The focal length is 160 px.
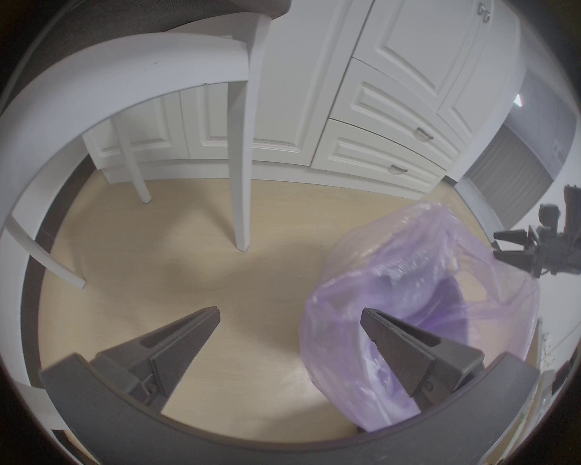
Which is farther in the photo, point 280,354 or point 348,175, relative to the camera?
point 348,175

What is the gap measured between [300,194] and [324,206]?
99 mm

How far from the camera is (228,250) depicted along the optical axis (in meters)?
0.380

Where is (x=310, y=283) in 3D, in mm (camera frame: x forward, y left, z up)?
(380, -50, -126)

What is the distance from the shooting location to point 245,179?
217 millimetres

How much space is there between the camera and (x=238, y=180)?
21.3 centimetres

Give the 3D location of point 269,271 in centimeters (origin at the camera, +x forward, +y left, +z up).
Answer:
(37.6, 5.1, -9.3)

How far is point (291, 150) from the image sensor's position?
464 millimetres

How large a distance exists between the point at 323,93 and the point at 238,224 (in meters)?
0.397

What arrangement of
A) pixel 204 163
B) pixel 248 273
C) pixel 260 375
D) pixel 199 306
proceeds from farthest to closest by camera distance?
pixel 204 163
pixel 248 273
pixel 199 306
pixel 260 375

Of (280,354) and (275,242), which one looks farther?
(275,242)

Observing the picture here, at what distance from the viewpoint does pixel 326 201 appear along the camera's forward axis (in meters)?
0.573

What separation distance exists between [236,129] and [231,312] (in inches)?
13.00

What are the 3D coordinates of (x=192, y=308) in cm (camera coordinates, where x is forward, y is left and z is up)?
(28.3, 21.0, -16.3)

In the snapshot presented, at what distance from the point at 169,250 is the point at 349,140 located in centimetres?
62.1

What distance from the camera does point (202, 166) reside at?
459 millimetres

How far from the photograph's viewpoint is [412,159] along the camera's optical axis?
0.532m

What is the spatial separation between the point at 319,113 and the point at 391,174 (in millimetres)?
437

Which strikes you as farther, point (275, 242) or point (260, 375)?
point (275, 242)

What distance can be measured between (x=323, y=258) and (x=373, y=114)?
46.9 centimetres

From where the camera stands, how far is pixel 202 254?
1.172 ft

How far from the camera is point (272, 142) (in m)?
0.432

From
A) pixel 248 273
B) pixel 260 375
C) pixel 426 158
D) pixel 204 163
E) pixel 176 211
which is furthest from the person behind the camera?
pixel 426 158
